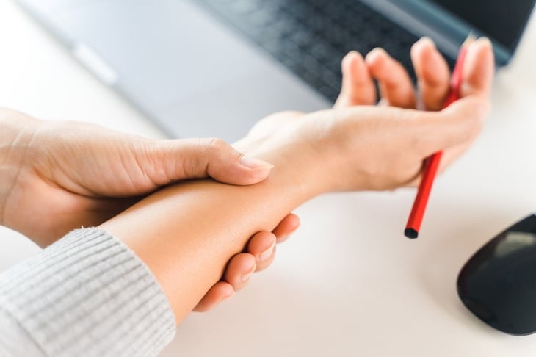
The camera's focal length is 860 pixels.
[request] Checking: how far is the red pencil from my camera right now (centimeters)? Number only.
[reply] 52.6
